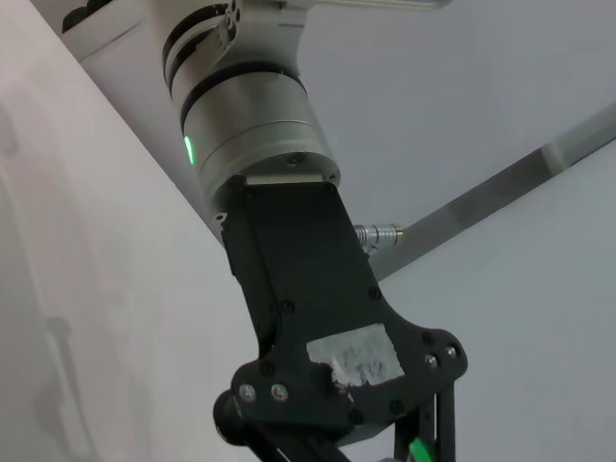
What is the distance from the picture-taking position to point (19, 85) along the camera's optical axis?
42.3cm

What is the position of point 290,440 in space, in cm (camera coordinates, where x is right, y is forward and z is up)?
(-0.5, 17.6, -5.9)

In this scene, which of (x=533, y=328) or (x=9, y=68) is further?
(x=533, y=328)

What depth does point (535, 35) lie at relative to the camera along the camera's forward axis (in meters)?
0.86

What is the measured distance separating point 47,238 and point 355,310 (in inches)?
8.17

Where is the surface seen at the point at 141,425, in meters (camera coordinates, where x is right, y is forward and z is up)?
(-0.084, 0.318, -0.098)

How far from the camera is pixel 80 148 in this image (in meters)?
0.46

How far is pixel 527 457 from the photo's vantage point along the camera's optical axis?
67.9 centimetres

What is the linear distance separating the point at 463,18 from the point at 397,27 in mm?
91

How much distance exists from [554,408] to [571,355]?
77mm

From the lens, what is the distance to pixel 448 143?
3.107 feet

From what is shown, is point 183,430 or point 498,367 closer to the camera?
point 183,430

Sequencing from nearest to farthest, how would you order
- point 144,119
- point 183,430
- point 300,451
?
point 300,451 → point 183,430 → point 144,119

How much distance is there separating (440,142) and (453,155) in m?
0.04

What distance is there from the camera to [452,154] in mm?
962

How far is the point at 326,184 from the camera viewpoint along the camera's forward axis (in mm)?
240

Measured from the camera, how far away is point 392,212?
3.316 ft

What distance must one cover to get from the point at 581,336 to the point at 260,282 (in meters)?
0.67

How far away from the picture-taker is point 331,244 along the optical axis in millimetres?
221

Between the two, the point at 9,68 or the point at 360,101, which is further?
the point at 360,101

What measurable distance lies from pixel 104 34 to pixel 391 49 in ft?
1.22

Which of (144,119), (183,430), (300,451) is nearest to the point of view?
(300,451)

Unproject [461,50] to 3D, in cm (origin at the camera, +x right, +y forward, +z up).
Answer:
(20.7, 85.2, 24.4)
